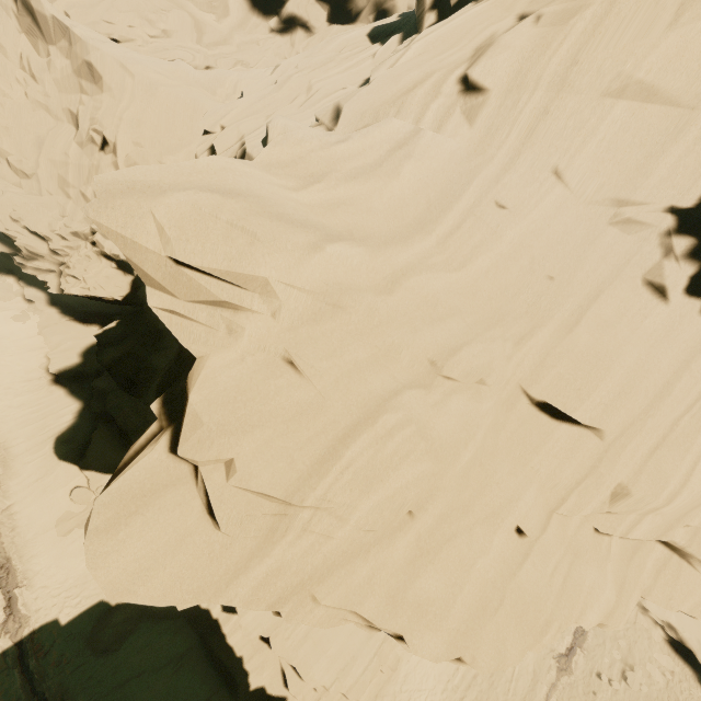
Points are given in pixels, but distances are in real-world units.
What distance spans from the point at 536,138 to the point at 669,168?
9.95 ft

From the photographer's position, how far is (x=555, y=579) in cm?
746

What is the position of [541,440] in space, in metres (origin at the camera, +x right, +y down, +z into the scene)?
(4.46, 2.11, 8.18)

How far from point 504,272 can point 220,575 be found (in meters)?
7.85

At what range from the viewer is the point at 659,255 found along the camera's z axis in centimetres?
827

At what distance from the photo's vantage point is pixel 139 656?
1691cm

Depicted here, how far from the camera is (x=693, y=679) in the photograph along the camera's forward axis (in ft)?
69.8

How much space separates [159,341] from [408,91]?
679 inches

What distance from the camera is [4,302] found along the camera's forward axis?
2433 centimetres

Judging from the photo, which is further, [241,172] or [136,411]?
[136,411]

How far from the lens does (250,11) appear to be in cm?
2395

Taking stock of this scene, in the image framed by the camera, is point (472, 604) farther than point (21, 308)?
No

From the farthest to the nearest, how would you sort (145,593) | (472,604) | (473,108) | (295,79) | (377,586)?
(295,79)
(473,108)
(472,604)
(377,586)
(145,593)

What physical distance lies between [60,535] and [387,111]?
82.0 ft

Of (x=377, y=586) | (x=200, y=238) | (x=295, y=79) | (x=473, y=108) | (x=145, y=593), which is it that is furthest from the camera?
(x=295, y=79)

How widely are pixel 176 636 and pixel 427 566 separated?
18.2 meters

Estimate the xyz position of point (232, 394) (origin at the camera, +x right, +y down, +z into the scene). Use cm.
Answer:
(-173, 65, 516)

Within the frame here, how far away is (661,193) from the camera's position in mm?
7789

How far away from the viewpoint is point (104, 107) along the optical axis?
55.3ft

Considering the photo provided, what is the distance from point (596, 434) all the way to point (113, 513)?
9675 millimetres

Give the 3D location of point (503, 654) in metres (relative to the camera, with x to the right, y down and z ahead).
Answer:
(2.85, 5.66, 6.53)

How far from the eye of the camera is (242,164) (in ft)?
17.6
